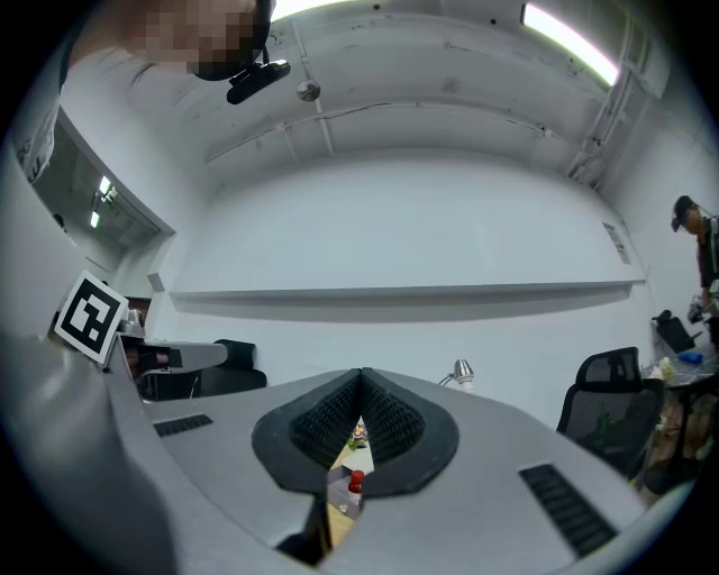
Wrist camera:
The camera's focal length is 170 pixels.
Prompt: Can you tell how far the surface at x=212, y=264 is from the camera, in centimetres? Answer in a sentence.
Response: The range from the camera to the surface at x=212, y=264 is 118.8 cm.

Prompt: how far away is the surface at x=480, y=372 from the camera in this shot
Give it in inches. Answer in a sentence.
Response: The surface at x=480, y=372 is at a depth of 30.7 in.

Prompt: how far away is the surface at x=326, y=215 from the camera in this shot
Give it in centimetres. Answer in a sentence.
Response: The depth of the surface at x=326, y=215 is 119.3 cm.

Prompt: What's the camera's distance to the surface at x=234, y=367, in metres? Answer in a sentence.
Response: The distance from the camera to the surface at x=234, y=367 is 0.873 m.

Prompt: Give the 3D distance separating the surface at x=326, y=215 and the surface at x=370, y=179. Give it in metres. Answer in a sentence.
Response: From the surface at x=326, y=215 to the surface at x=370, y=179 it is 0.535 m.

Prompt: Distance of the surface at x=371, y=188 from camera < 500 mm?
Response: no

